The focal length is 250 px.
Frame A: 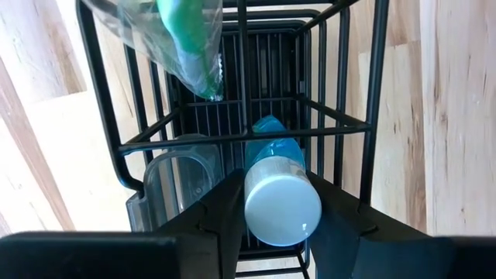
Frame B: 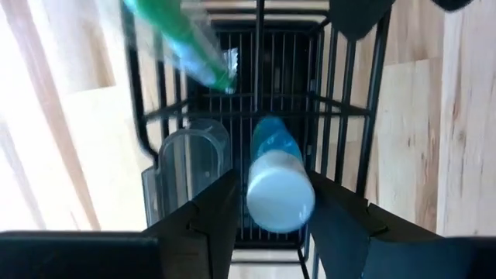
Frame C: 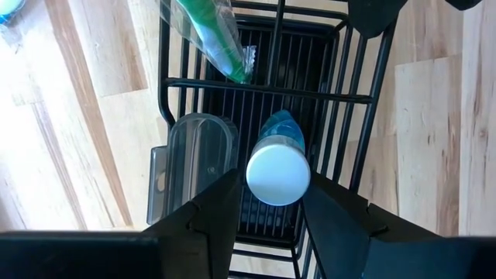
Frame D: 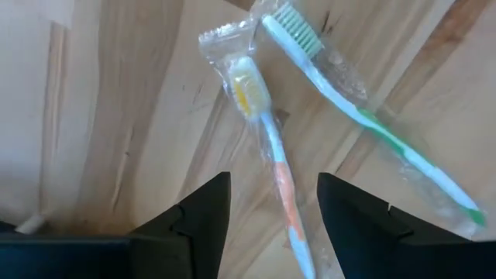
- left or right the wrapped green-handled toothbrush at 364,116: Right.
